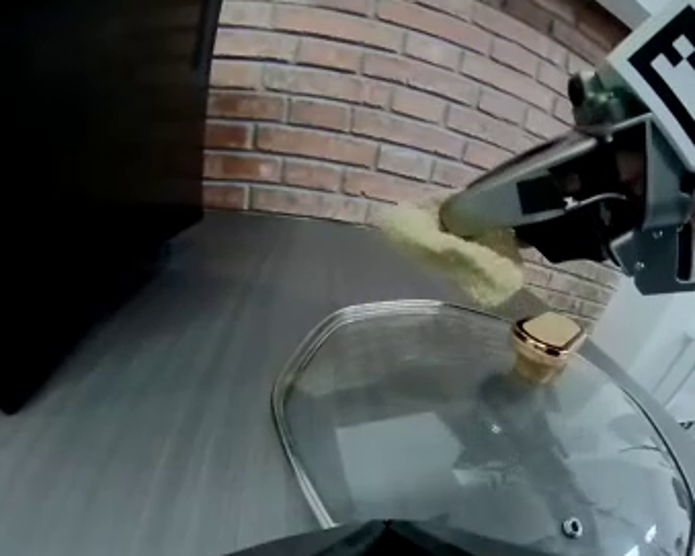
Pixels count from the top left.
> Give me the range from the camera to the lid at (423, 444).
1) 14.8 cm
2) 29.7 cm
1
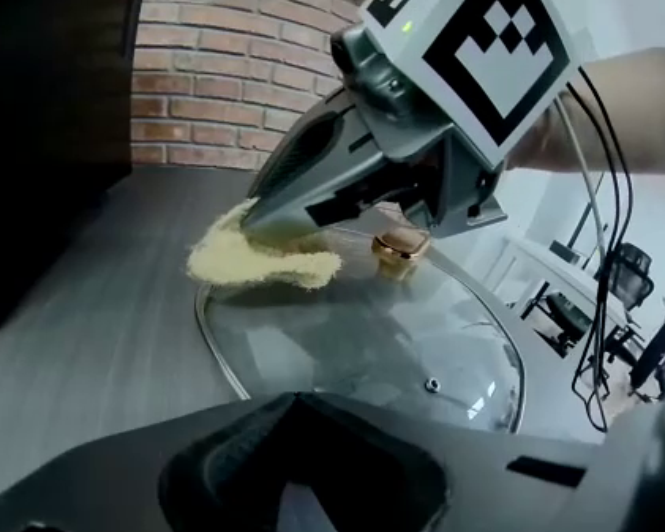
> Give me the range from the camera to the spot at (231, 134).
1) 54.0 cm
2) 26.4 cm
1
